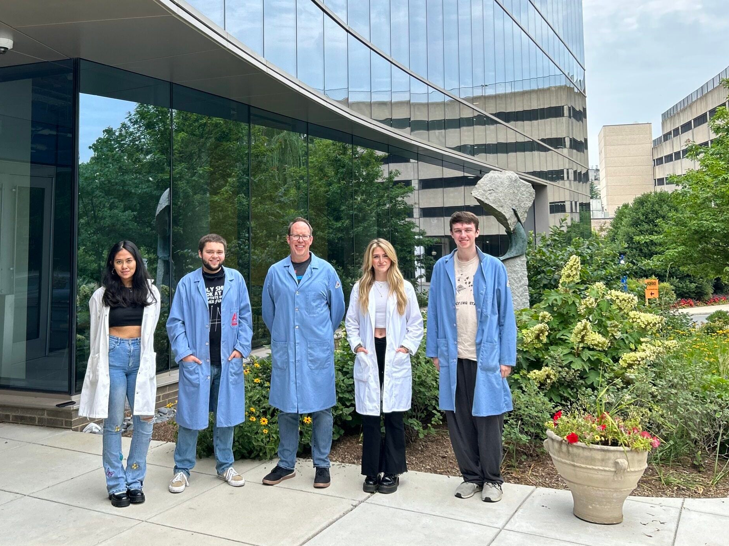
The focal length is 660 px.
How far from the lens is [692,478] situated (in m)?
5.15

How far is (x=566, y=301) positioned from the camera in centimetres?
685

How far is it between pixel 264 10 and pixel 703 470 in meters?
8.12

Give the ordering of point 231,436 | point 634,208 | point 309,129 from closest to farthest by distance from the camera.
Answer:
point 231,436 → point 309,129 → point 634,208

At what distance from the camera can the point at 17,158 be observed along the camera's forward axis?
24.7ft

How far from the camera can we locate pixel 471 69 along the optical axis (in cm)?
2007

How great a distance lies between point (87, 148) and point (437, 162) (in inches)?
478

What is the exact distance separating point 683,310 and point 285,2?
676 inches

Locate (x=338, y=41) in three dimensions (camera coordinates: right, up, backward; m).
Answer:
(-0.50, 4.39, -12.47)

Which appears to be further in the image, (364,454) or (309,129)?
(309,129)

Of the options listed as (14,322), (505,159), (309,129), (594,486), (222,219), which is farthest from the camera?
(505,159)

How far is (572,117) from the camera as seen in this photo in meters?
29.9

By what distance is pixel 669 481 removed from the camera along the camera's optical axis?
5.09 m

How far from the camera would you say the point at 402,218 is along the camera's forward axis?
16.3 metres

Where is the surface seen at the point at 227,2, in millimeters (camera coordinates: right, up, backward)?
(-1818, 3587, -8606)

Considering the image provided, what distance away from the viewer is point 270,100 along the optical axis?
10334 millimetres

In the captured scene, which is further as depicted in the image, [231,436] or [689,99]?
[689,99]

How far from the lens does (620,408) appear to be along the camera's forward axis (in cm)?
539

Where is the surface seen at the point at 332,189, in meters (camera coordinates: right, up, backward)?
(-0.65, 1.71, -13.36)

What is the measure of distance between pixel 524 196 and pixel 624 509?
6.76 m

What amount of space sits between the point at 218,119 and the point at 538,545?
7.77 metres

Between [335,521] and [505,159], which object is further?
[505,159]

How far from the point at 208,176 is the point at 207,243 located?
16.2 feet
